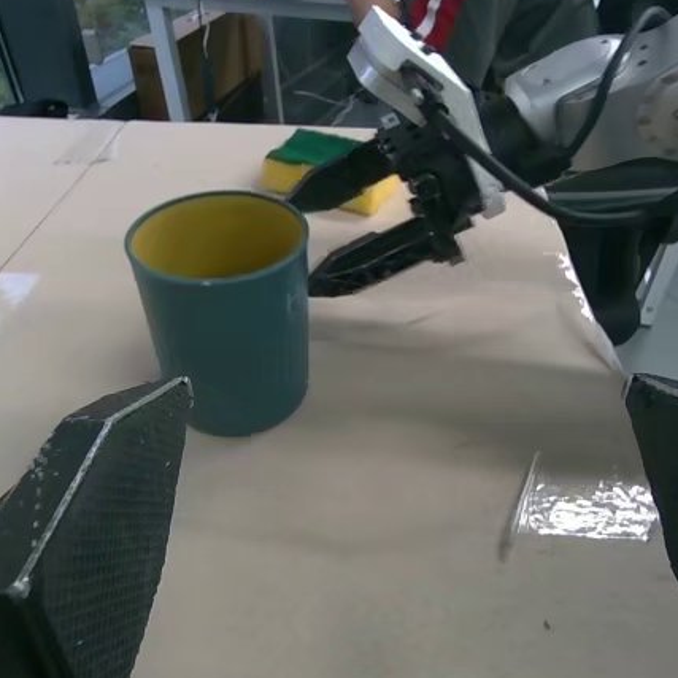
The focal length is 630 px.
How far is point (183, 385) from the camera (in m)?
0.098
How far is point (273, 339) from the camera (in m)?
0.280
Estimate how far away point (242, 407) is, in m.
0.295
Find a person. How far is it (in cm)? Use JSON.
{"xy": [480, 10], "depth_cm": 81.2}
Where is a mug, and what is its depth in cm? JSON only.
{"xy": [227, 310], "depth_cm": 25.9}
